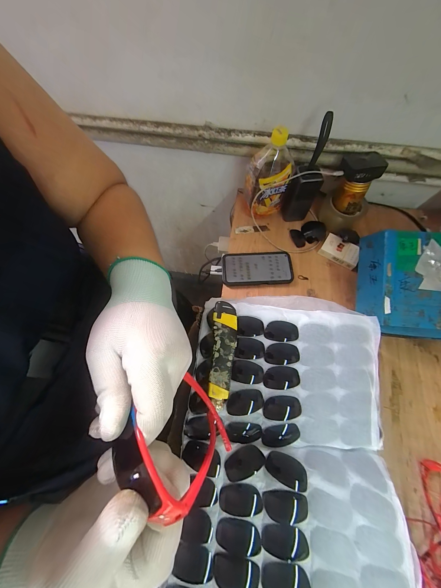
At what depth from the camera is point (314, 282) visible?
53.0 centimetres

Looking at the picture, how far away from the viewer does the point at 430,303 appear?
40.2cm

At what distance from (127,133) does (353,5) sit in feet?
1.522

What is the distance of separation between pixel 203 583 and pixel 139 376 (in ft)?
1.003

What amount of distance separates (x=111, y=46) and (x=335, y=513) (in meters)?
0.883

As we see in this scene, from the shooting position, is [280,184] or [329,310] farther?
[280,184]

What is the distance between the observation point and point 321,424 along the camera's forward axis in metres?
0.324

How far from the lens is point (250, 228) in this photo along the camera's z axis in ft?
1.924

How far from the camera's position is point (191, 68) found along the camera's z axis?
0.439 metres

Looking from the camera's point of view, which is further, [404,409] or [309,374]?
[404,409]

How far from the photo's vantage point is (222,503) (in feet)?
1.014

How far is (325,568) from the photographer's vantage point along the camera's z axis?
0.864ft

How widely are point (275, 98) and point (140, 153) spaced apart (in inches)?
14.05

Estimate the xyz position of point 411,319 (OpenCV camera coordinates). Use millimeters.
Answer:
(343, 46, 401)

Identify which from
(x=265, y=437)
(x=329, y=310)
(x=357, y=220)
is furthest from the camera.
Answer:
(x=357, y=220)

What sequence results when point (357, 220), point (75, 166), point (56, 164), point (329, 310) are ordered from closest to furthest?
point (56, 164) → point (75, 166) → point (329, 310) → point (357, 220)

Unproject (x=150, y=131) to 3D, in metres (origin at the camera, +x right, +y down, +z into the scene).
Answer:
(-0.161, -0.373, 0.514)

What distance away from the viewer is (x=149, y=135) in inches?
20.44

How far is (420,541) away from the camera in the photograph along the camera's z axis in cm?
35.7

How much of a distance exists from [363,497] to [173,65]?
31.11 inches

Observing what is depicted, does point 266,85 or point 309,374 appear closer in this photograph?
point 309,374

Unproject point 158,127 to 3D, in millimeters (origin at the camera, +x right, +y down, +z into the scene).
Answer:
(-140, -374, 502)

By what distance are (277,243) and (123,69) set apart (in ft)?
1.701
